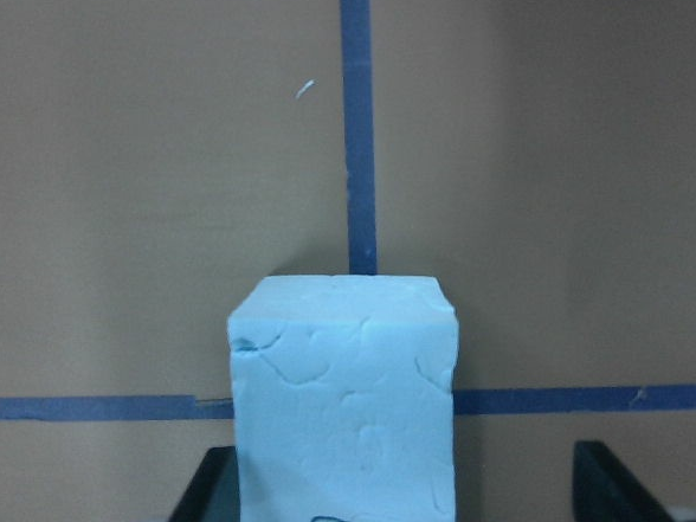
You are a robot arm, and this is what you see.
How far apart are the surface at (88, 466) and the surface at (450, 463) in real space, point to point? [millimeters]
Estimated: 149mm.
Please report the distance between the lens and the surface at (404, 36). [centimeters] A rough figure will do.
Maybe 18cm.
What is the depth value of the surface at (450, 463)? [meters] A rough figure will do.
The depth is 0.14m.
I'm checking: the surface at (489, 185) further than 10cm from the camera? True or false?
True.
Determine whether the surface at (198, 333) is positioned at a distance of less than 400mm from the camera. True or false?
True.
